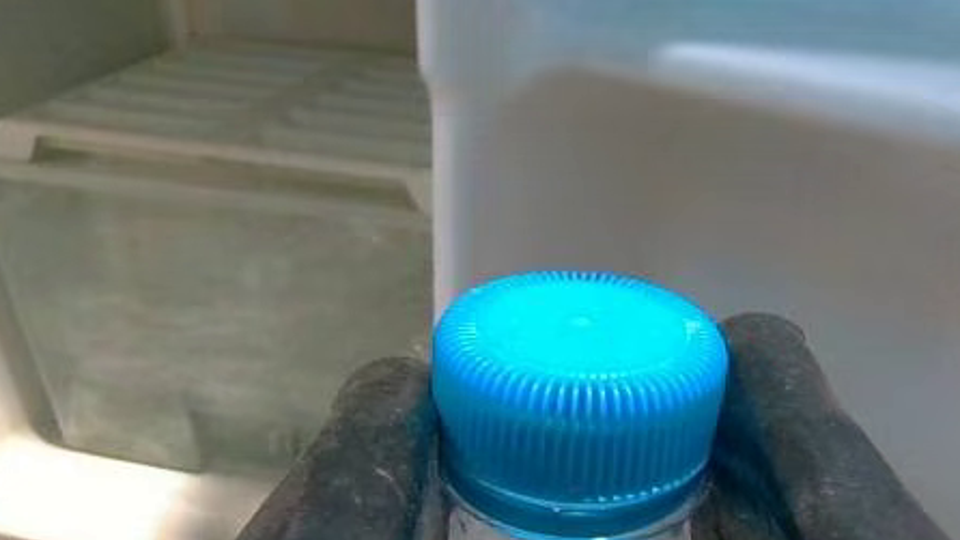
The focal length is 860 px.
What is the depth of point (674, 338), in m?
0.083
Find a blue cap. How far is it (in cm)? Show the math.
Position in the image: (580, 381)
Endpoints: (438, 407), (717, 407)
Apparent span = 717 - 438 = 279 px
True span ≈ 2.6 cm
Depth = focal length × true span / apparent span = 860 × 2.6 / 279 = 8.0 cm
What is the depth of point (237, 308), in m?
0.540
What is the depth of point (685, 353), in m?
0.080
